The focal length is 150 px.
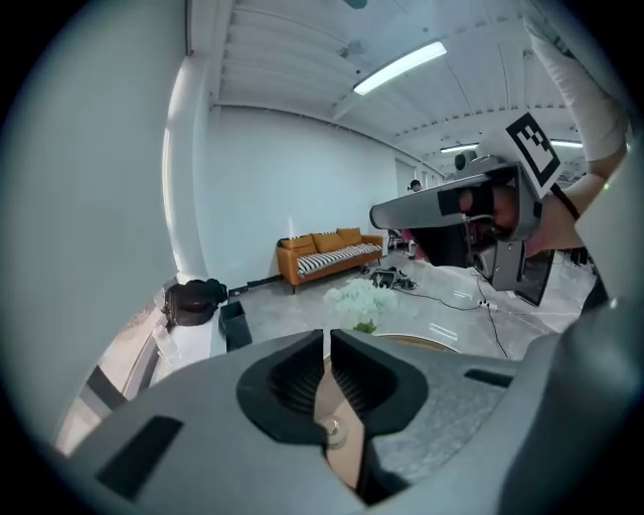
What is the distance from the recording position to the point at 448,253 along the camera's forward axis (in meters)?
0.142

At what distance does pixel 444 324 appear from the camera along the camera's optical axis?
107.8 centimetres

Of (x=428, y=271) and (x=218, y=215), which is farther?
(x=428, y=271)

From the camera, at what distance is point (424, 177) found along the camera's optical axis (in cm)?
454.9

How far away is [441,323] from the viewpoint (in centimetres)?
110.1

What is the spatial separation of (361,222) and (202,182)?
2990 mm

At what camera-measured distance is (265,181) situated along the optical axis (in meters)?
2.109

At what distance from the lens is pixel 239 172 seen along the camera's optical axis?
1.896 metres

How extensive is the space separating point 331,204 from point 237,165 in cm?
171.4

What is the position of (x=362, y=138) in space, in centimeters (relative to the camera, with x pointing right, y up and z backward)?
(91.3, 265.4, -291.2)

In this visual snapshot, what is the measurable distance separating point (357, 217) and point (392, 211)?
320.1 centimetres

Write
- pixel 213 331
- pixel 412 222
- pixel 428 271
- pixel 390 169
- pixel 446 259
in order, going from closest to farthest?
pixel 412 222 < pixel 446 259 < pixel 213 331 < pixel 428 271 < pixel 390 169

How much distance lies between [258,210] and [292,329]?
173.5 cm

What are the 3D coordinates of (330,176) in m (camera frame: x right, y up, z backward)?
(0.146, 1.465, -2.669)

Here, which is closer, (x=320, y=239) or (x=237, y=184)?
(x=237, y=184)

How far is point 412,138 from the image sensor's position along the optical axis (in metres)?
2.876

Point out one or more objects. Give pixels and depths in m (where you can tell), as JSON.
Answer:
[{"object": "orange sofa", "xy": [327, 251], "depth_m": 2.442}, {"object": "small disc", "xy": [329, 430]}]

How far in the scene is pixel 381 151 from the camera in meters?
3.284
